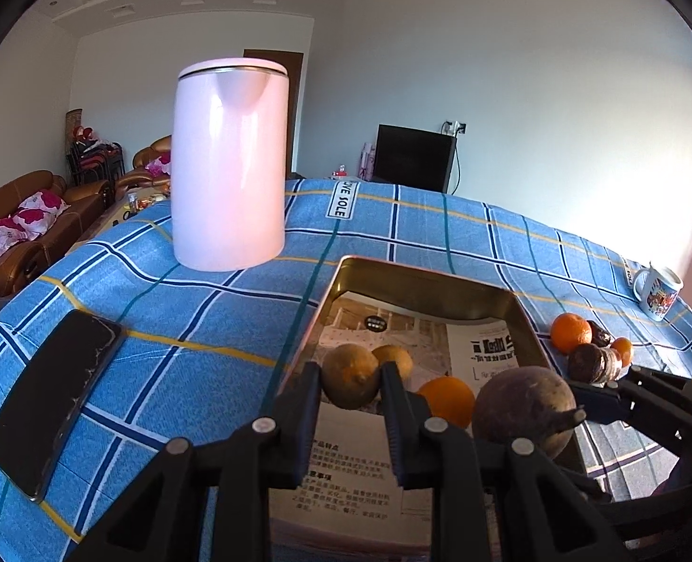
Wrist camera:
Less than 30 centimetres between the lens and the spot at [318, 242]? no
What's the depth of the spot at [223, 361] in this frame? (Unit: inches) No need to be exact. 7 inches
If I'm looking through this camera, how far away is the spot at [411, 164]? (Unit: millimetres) 1739 millimetres
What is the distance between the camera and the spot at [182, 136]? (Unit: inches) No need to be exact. 8 inches
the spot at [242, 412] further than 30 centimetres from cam no
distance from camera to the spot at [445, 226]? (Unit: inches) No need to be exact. 16 inches
